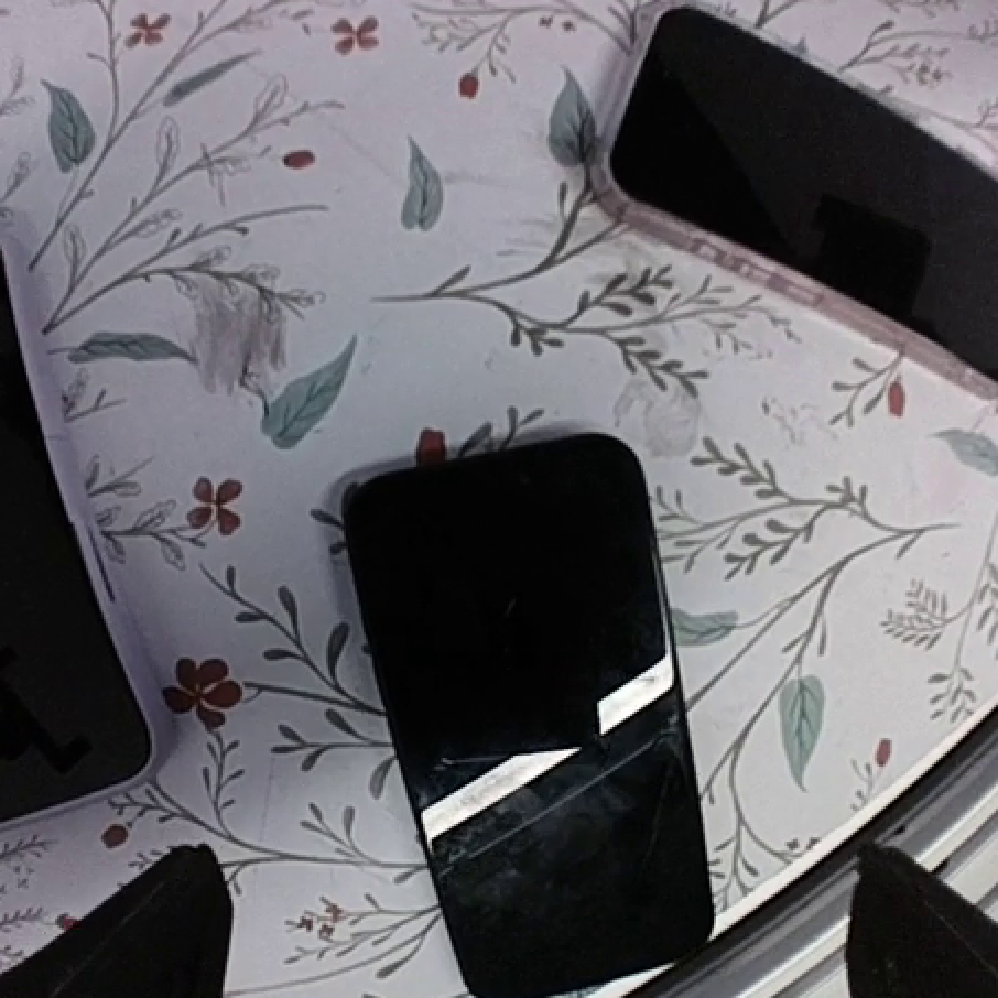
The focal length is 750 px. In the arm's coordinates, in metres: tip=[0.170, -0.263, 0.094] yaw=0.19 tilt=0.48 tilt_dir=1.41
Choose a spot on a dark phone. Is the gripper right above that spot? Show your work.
Dark phone: at (507, 571)
Spot straight below the gripper: (475, 737)
Gap right in the image ≈ 0.008 m
Gap up in the image ≈ 0.040 m
Image right, in the arm's axes = (cos(yaw), sin(yaw)) = (cos(0.19), sin(0.19)) = (0.982, 0.189)
Image up, in the arm's axes = (-sin(yaw), cos(yaw)) = (-0.189, 0.982)
Move = gap right × image right + gap up × image up = 0.008 × (0.982, 0.189) + 0.040 × (-0.189, 0.982) = (0.000, 0.041) m
Goal = tip + move = (0.170, -0.263) + (0.000, 0.041) = (0.170, -0.222) m
Length of the move = √(0.000² + 0.041²) = 0.041 m
Lined up (within 0.02 m)? 0.041 ≥ 0.02, so no
